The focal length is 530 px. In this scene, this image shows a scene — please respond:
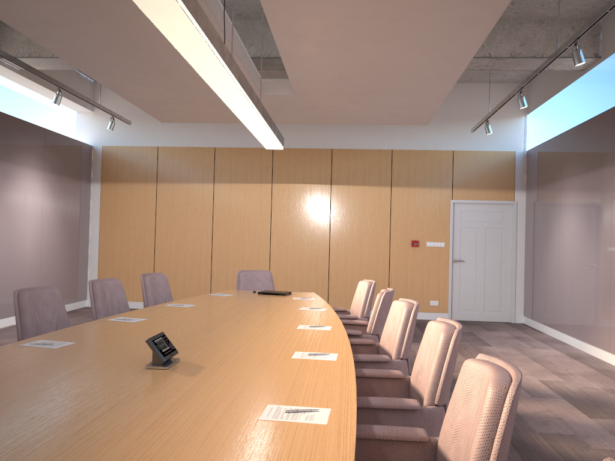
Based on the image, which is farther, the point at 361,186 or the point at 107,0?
the point at 361,186

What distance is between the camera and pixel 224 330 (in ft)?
11.5

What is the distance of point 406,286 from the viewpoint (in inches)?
376

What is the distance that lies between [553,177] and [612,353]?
298 cm

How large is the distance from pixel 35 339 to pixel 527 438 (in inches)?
130

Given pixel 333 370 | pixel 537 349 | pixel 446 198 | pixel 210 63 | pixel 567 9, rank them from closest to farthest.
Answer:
pixel 333 370 < pixel 210 63 < pixel 567 9 < pixel 537 349 < pixel 446 198

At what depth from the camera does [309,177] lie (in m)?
9.73

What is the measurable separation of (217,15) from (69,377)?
10.1 feet

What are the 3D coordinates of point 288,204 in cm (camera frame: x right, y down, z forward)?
(-35, -48, 975)

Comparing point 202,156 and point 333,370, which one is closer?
point 333,370

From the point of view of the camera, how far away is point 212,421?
1.76 meters

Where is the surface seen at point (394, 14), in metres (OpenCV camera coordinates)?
(0.67, -1.65, 4.06)

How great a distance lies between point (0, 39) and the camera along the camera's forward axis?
7.33m

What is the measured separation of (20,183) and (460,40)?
6575mm

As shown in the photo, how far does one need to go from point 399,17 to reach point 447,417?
3.15 m

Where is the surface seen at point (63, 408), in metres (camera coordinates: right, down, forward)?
(-0.85, 0.62, 1.85)

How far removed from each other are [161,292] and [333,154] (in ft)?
15.9

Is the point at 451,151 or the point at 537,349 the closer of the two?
the point at 537,349

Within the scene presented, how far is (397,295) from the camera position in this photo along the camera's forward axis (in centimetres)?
956

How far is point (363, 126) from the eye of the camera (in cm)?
968

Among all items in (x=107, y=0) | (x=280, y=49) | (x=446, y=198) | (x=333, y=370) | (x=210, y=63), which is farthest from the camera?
(x=446, y=198)

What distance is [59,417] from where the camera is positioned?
1.76 metres

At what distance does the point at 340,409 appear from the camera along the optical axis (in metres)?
1.92
